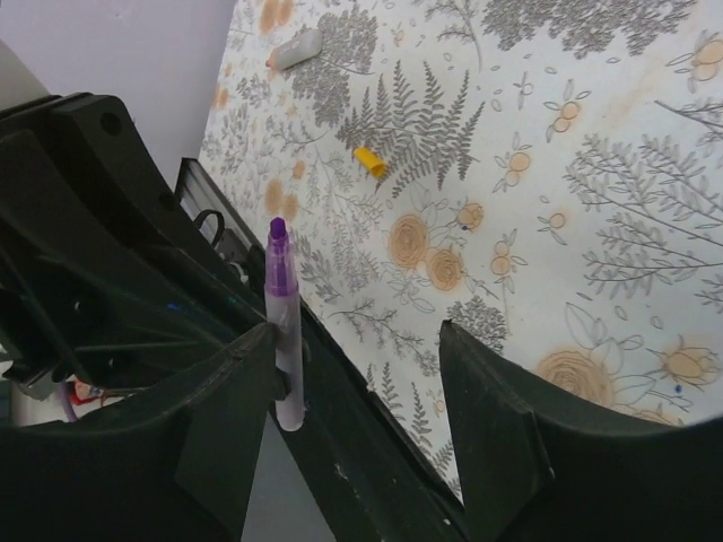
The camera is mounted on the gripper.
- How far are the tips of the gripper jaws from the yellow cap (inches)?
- about 9.0 inches
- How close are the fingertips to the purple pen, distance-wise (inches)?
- about 1.2 inches
